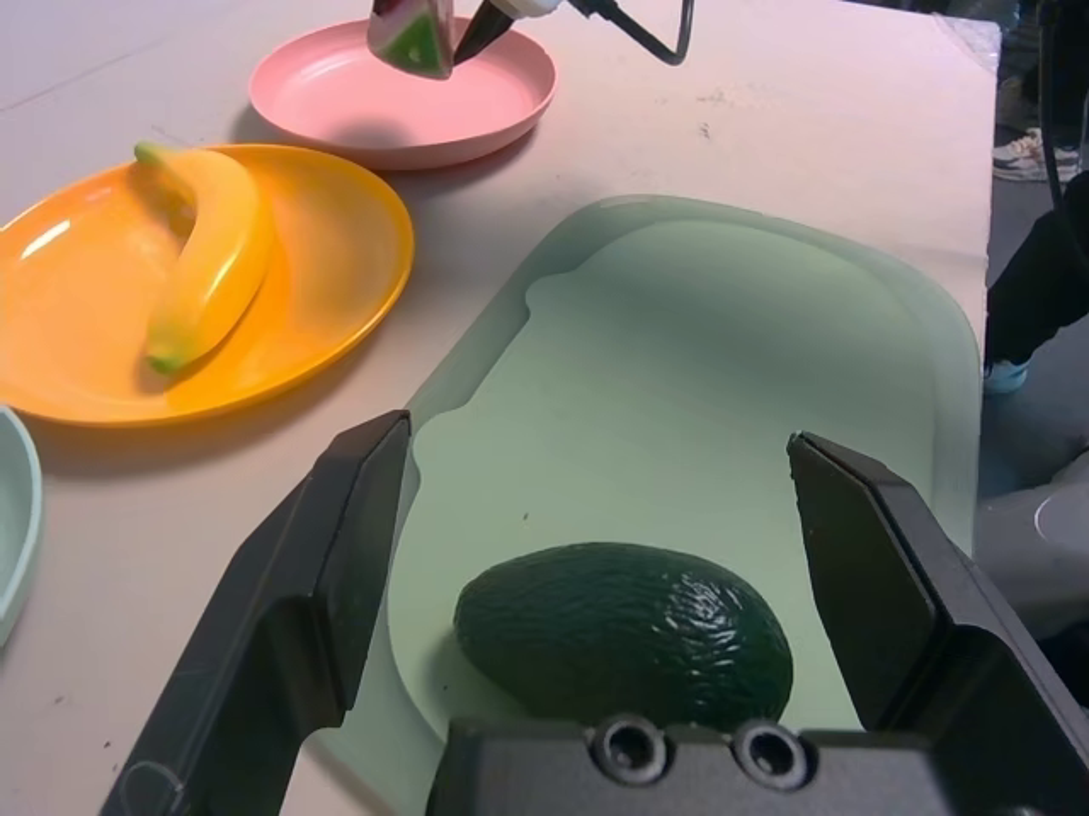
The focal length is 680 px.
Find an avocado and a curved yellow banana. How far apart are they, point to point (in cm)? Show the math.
Avocado: pixel (591, 633), depth ≈ 16.5 cm
Curved yellow banana: pixel (225, 259), depth ≈ 30.6 cm
Gap in the image plane ≈ 20.0 cm
Depth gap = 30.6 - 16.5 = 14.1 cm
Distance = sqrt(gap in the image plane^2 + depth gap^2) = sqrt(20.0^2 + 14.1^2) = 24.5 cm
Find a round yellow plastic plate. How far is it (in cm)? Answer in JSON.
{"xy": [89, 255], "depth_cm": 34.0}
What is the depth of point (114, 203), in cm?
36.1
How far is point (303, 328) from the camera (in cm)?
31.4
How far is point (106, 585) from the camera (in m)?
0.240
